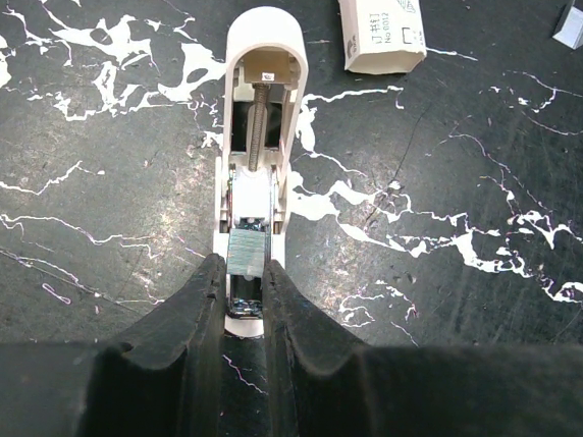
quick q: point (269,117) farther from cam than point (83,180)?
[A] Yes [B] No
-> [B]
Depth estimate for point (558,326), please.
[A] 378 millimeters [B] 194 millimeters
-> [B]
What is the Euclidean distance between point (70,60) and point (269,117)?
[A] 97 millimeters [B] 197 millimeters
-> [A]
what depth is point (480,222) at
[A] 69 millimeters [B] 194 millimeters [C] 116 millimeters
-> [B]
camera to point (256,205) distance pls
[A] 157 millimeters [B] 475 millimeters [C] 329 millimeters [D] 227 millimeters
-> [A]
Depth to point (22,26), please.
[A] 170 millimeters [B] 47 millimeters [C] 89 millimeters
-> [A]
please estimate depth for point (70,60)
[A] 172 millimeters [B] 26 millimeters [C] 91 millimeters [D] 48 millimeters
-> [A]
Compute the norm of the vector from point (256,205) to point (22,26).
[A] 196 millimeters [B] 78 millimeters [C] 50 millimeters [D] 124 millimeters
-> [D]
